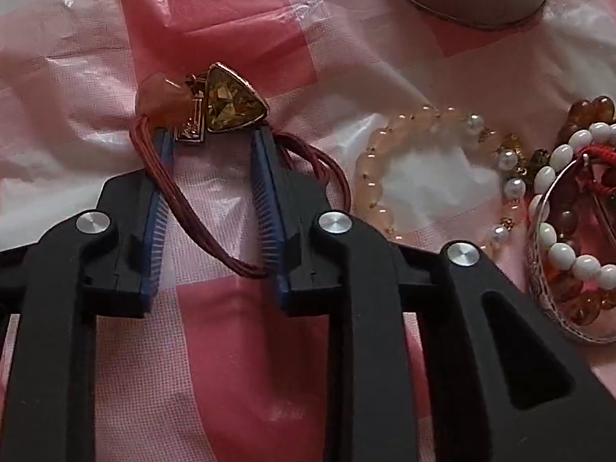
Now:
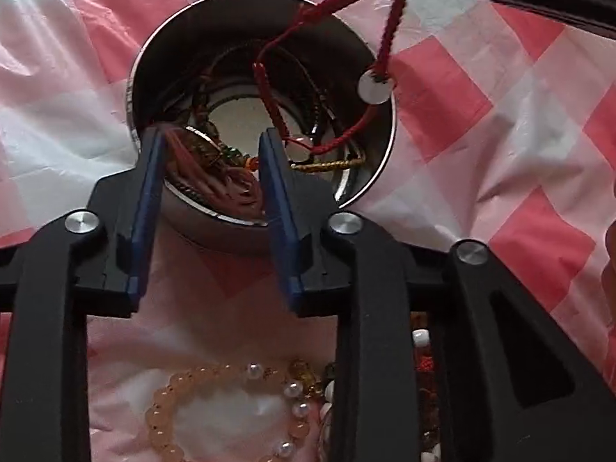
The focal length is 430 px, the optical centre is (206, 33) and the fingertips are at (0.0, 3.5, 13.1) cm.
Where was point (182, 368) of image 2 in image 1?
[404, 111]
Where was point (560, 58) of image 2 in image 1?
out of view
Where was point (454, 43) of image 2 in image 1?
out of view
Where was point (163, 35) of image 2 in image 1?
out of view
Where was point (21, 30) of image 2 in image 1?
out of view
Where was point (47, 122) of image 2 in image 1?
out of view
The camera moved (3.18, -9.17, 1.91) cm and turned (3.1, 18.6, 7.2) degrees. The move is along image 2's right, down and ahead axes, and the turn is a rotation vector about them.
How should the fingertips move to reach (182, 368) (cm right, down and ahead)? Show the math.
Match in image 1: (404, 111)
Lens distortion: too large to triangulate
Depth: about 11.6 cm
Right of the camera: about -0.8 cm
Down from the camera: about 11.7 cm
Offset = (right, down, depth) - fingertips = (-0.8, 11.7, 11.6) - (0.0, 3.5, 13.1) = (-0.8, 8.2, -1.5) cm
Between the fingers? no
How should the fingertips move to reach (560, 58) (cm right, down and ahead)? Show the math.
Match in image 1: out of view, so can't triangulate
Depth: about 20.9 cm
Right of the camera: about 23.1 cm
Down from the camera: about 1.6 cm
Offset = (right, down, depth) - fingertips = (23.1, 1.6, 20.9) - (0.0, 3.5, 13.1) = (23.1, -1.9, 7.8) cm
Between the fingers? no
